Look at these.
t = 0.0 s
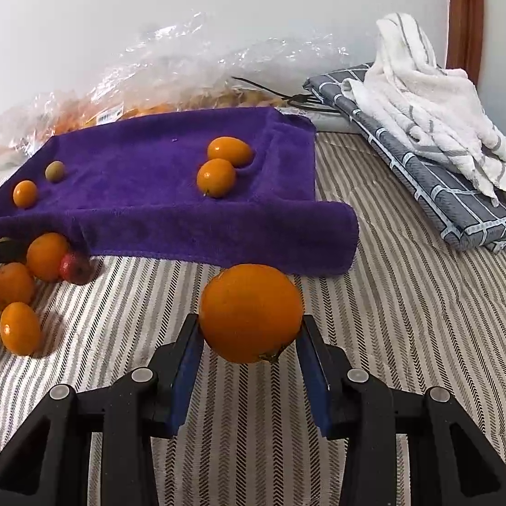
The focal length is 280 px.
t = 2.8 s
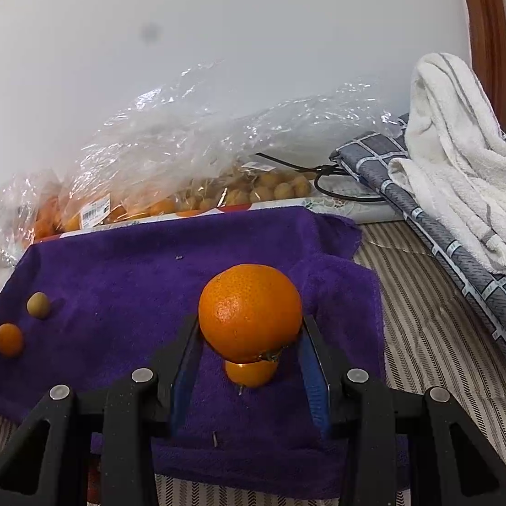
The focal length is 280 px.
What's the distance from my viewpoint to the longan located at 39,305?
The depth is 8.6 inches.

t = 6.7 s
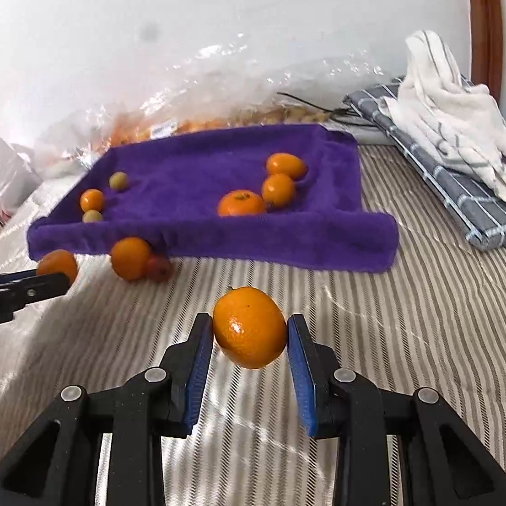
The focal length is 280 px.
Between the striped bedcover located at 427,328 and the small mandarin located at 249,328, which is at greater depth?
The striped bedcover is the more distant one.

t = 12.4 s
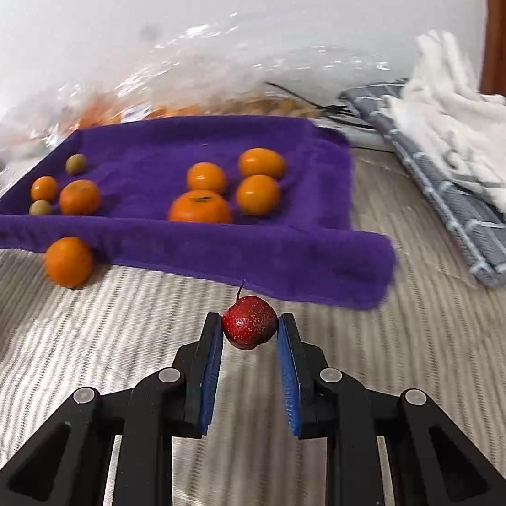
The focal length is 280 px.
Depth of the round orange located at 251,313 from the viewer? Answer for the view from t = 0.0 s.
It's 3.8 inches away.

